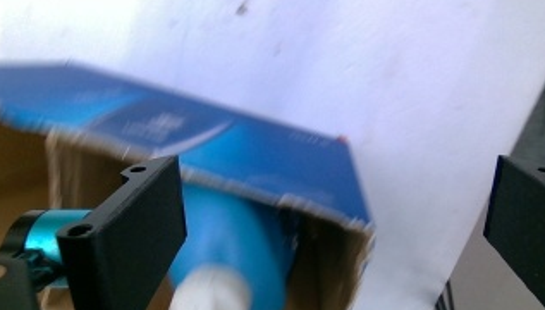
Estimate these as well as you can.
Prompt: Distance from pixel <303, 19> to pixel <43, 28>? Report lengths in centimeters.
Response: 21.5 cm

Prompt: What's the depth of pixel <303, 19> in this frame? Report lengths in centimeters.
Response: 30.1 cm

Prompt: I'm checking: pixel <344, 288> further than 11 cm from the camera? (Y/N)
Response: Y

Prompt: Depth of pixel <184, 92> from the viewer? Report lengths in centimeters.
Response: 32.9 cm

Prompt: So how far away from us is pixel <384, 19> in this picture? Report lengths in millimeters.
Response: 294 mm

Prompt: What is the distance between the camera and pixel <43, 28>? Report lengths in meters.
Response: 0.327 m

